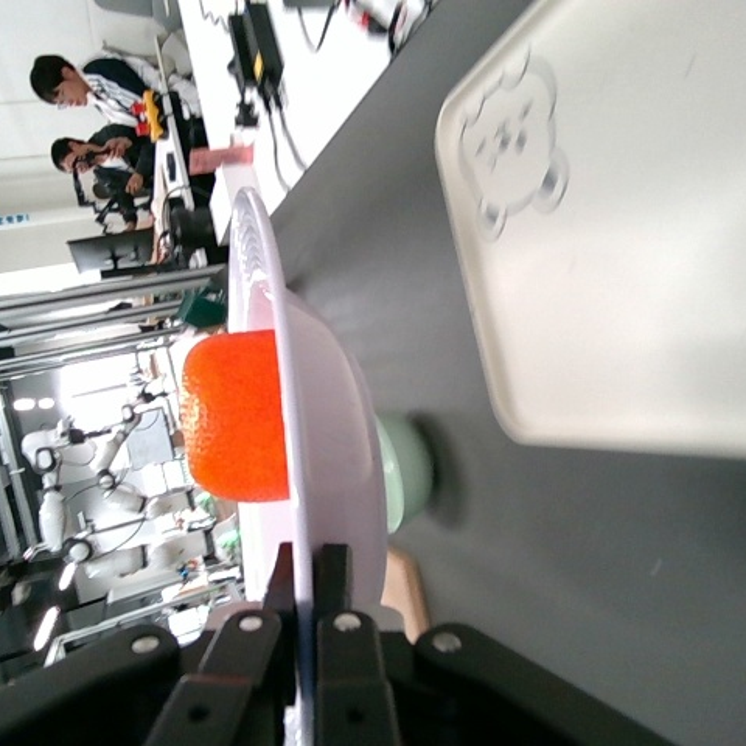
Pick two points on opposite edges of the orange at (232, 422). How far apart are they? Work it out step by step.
Physical span ≈ 5.6 cm
Endpoints: (225, 333), (239, 501)
Span in pixels = √((239 − 225)² + (501 − 333)²) = 169 px
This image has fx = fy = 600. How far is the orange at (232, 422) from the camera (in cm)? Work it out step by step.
Distance from the camera = focal length × physical span ÷ span in pixels = 600 × 5.6 ÷ 169 = 19.9 cm
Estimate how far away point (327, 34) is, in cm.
68.2
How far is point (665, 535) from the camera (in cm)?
35.9
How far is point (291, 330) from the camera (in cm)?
15.0
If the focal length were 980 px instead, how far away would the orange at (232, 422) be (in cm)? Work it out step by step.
Distance from the camera = focal length × physical span ÷ span in pixels = 980 × 5.6 ÷ 169 = 32.5 cm
